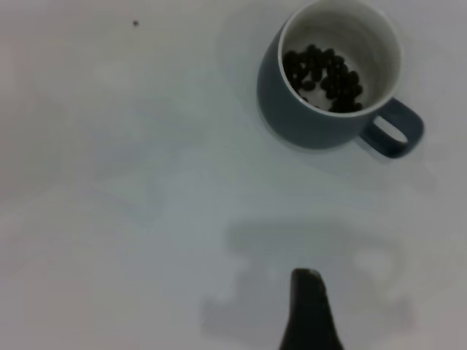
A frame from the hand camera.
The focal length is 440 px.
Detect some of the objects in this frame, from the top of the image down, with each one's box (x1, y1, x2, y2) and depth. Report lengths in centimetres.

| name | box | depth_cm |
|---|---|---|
| dark blue mug | [258, 0, 424, 158] | 32.9 |
| black bean | [323, 48, 335, 58] | 35.9 |
| black bean | [283, 50, 298, 63] | 35.7 |
| black bean | [298, 52, 309, 63] | 35.9 |
| black bean | [332, 55, 344, 67] | 35.9 |
| black bean | [306, 56, 318, 70] | 36.0 |
| black bean | [290, 64, 301, 74] | 35.7 |
| black bean | [327, 66, 336, 80] | 35.9 |
| black bean | [312, 68, 323, 82] | 36.1 |
| black bean | [296, 69, 309, 81] | 36.0 |
| black bean | [347, 71, 360, 85] | 35.6 |
| black bean | [320, 77, 331, 90] | 36.0 |
| black bean | [302, 80, 316, 91] | 36.2 |
| black bean | [351, 85, 363, 98] | 35.3 |
| black bean | [341, 87, 350, 98] | 35.5 |
| black bean | [326, 88, 336, 99] | 35.9 |

